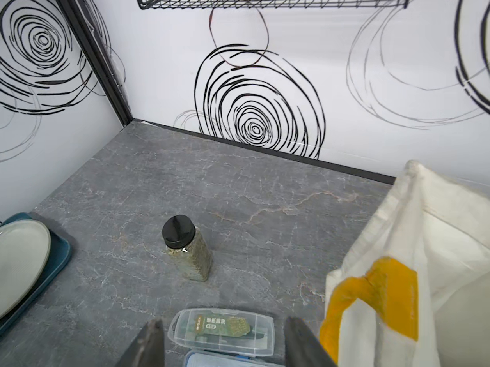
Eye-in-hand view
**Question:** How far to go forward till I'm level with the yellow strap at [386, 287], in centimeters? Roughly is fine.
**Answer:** around 5cm

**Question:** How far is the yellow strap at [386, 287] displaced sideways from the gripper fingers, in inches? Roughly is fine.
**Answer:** 4in to the right

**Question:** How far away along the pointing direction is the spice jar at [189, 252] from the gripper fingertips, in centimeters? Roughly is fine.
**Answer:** around 21cm

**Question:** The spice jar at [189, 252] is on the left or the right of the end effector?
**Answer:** left

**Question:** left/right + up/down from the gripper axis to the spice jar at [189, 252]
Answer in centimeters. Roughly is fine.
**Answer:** 5cm to the left / 14cm down

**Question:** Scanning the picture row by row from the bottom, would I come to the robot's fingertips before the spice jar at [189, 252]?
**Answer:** yes

